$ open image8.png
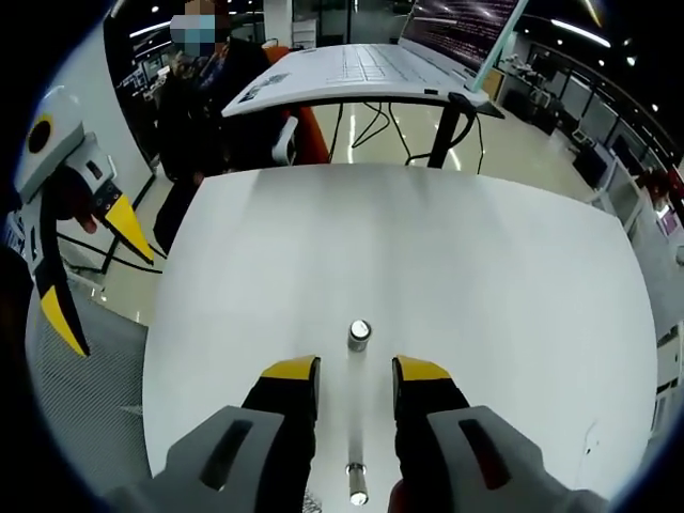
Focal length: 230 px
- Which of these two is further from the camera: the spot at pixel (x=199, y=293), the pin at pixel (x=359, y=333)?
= spot at pixel (x=199, y=293)
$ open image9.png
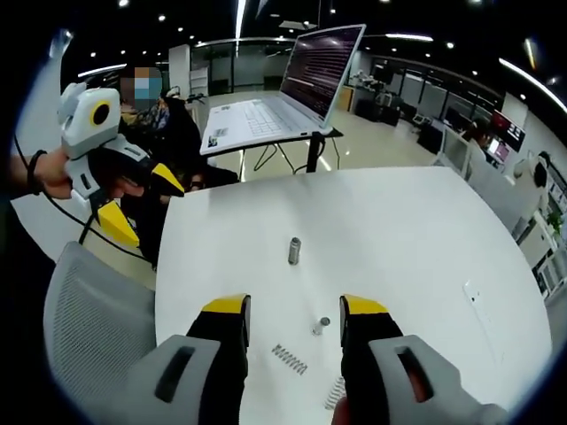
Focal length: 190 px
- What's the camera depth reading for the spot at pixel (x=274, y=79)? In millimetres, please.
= 4374
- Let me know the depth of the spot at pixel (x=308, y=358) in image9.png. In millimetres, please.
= 195
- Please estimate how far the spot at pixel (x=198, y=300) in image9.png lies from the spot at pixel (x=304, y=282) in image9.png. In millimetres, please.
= 168
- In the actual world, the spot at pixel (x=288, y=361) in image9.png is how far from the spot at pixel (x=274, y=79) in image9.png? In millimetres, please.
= 5942
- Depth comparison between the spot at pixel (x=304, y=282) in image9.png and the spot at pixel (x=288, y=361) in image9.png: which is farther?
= spot at pixel (x=304, y=282) in image9.png
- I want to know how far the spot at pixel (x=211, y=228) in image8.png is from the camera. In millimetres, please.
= 250
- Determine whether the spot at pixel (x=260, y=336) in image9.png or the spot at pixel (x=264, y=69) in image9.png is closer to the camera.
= spot at pixel (x=260, y=336) in image9.png
